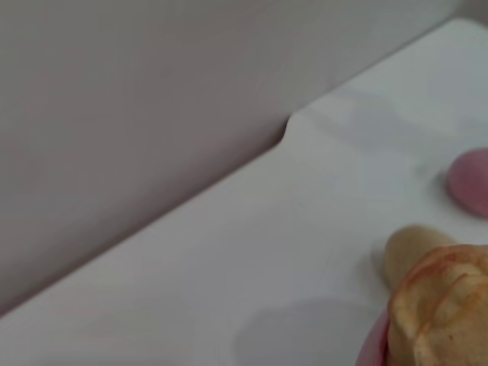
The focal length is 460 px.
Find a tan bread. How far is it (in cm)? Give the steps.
Pixel: (414, 240)
Endpoints: (383, 268), (437, 230)
Size in pixels = √((437 − 383)² + (268 − 230)²) = 66 px
Physical size ≈ 5.0 cm
Depth = focal length × physical size ÷ size in pixels = 460 × 5.0 ÷ 66 = 34.8 cm
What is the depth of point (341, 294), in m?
0.356
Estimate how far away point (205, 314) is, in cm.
33.2
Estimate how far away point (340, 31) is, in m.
0.472
